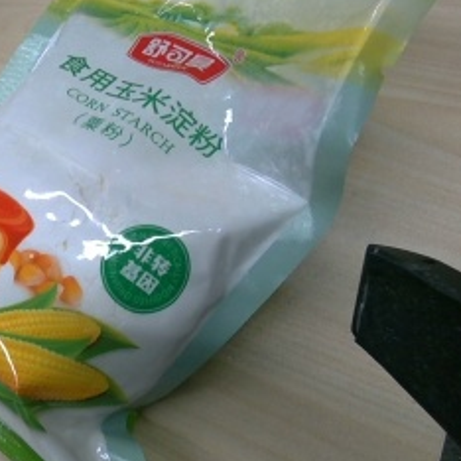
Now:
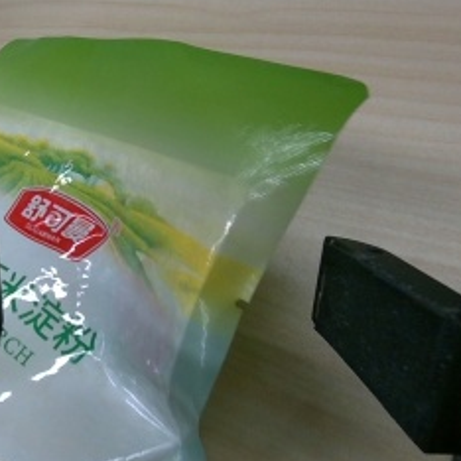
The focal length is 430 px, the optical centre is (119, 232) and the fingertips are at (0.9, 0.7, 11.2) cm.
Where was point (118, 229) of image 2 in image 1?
[241, 57]
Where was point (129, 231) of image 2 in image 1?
[256, 54]
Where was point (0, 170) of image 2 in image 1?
[115, 20]
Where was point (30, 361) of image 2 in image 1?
[172, 151]
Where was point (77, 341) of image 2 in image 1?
[207, 142]
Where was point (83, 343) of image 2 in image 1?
[212, 144]
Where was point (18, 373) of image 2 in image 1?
[163, 158]
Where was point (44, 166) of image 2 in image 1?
[159, 17]
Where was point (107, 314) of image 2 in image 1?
[233, 121]
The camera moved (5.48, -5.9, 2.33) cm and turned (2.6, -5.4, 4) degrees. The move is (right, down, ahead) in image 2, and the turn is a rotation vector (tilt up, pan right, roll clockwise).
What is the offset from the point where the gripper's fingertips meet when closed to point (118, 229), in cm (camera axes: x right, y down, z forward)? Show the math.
In image 1: (241, 57)
Lens distortion: small
Without the rotation = (241, 57) rotated by (-2.6, 5.4, -4) degrees = (271, 65)
Shift in y = 65 - 229 = -164 px
Pixels from centre = 65 - 232 = -167 px
Depth = (focal length * move down - pixels from centre * move ahead) / shift = (430 * (-5.9) - (-167) * 2.33) / (-164) = (-2537 - (-389.11)) / (-164) = -2147.89 / (-164) = 13.1 cm
Right of the camera = (x - centre x) * depth / focal length = (118 - 119) * 13.1 / 430 = 0.0 cm
Down from the camera = (y - centre y) * depth / focal length = (229 - 232) * 13.1 / 430 = -0.1 cm
From the fingertips = (right, down, depth) - fingertips = (0.0, -0.1, 13.1) - (0.9, 0.7, 11.2) = (-0.9, -0.8, 1.9) cm
Is that point where the fingertips would close? no
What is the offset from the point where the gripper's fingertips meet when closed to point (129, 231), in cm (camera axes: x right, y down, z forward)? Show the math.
In image 1: (256, 54)
Lens distortion: small
Without the rotation = (256, 54) rotated by (-2.6, 5.4, -4) degrees = (287, 60)
Shift in y = 60 - 231 = -171 px
Pixels from centre = 60 - 232 = -172 px
Depth = (focal length * move down - pixels from centre * move ahead) / shift = (430 * (-5.9) - (-172) * 2.33) / (-171) = (-2537 - (-400.76)) / (-171) = -2136.24 / (-171) = 12.5 cm
Right of the camera = (x - centre x) * depth / focal length = (129 - 119) * 12.5 / 430 = 0.3 cm
Down from the camera = (y - centre y) * depth / focal length = (231 - 232) * 12.5 / 430 = 0.0 cm
From the fingertips = (right, down, depth) - fingertips = (0.3, 0.0, 12.5) - (0.9, 0.7, 11.2) = (-0.6, -0.7, 1.3) cm
Is that point where the fingertips would close? maybe
